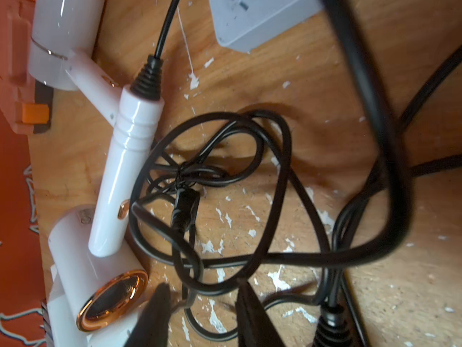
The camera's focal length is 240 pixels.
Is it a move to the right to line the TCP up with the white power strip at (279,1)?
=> yes
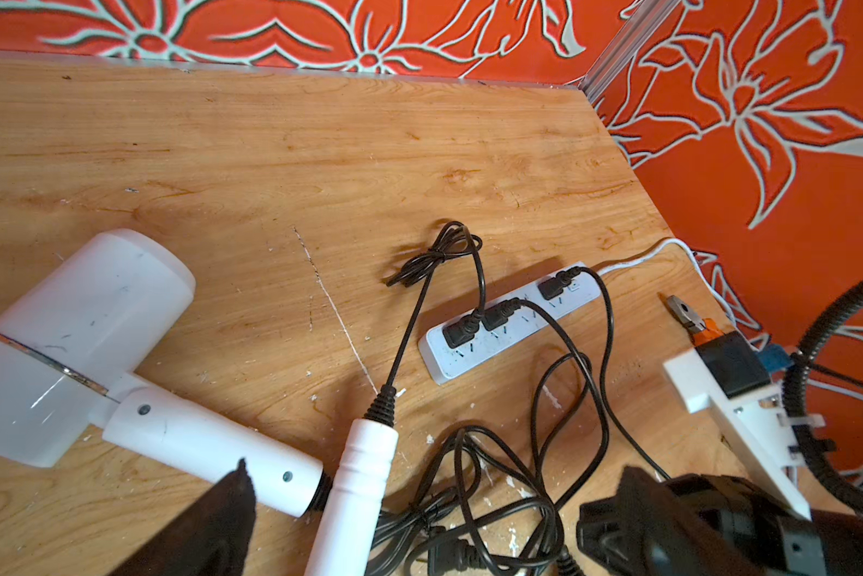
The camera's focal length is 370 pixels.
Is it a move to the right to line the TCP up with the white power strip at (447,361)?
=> yes
